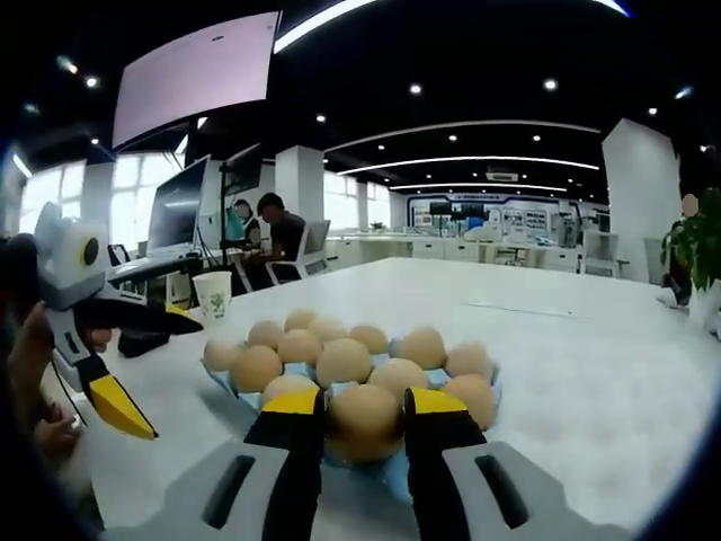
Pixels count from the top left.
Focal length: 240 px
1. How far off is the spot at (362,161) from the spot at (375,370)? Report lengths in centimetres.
586.8 centimeters.
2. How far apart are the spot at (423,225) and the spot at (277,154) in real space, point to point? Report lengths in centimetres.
372.8 centimeters.
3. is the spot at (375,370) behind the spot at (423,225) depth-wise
No.
